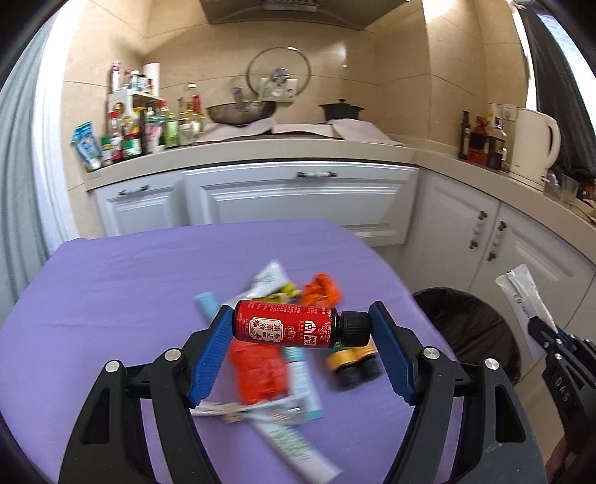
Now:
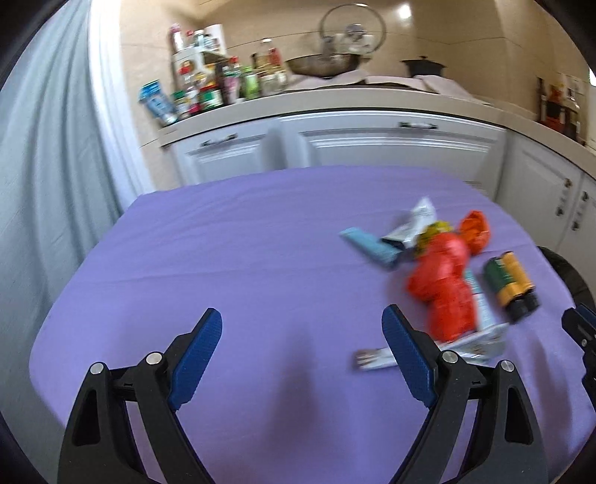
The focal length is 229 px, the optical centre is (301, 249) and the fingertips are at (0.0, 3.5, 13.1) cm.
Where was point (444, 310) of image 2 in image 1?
[244, 377]
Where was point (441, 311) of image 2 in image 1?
[243, 378]
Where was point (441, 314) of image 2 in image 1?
[242, 380]
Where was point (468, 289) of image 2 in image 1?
[278, 358]
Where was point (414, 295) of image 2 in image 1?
[231, 360]
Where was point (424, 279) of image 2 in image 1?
[232, 349]
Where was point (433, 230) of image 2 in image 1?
[272, 296]
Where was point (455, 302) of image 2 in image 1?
[255, 372]
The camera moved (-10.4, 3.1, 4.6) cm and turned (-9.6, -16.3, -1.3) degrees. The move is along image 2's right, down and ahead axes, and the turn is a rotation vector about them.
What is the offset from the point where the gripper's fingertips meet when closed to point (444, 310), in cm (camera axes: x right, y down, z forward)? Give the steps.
Same point in image 1: (244, 377)
Lens distortion: too large to triangulate
Depth ≈ 13.8 cm
Right of the camera ≈ 10.4 cm
Down from the camera ≈ 4.4 cm
From the fingertips = (right, down, depth) - fingertips = (10.4, 4.4, 13.8) - (0.0, 3.5, 13.1) = (10.4, 0.9, 0.7) cm
Between the fingers? no
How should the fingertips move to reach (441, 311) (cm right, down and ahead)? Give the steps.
Same point in image 1: (243, 378)
Lens distortion: too large to triangulate
Depth ≈ 13.9 cm
Right of the camera ≈ 10.2 cm
Down from the camera ≈ 4.5 cm
From the fingertips = (right, down, depth) - fingertips = (10.2, 4.5, 13.9) - (0.0, 3.5, 13.1) = (10.2, 1.0, 0.8) cm
Between the fingers? no
